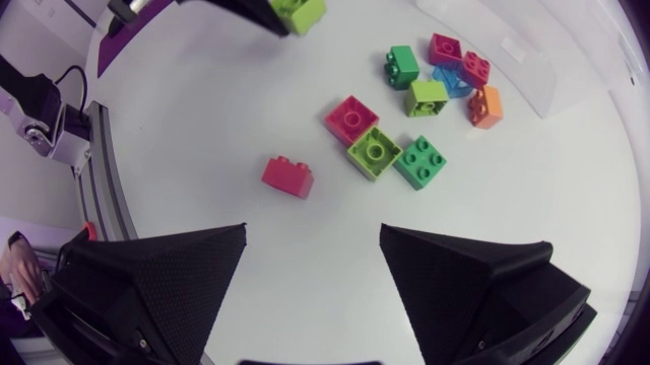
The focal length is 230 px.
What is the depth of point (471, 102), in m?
0.18
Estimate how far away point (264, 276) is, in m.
0.18
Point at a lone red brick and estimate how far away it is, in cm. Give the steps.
Pixel: (286, 175)
Edges: (282, 192), (293, 162)
Span in pixels = √((293 − 282)² + (192 − 162)²) = 32 px
Real span ≈ 2.3 cm
Distance from the camera = focal length × real span / span in pixels = 230 × 2.3 / 32 = 16.5 cm
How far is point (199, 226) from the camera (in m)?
0.20
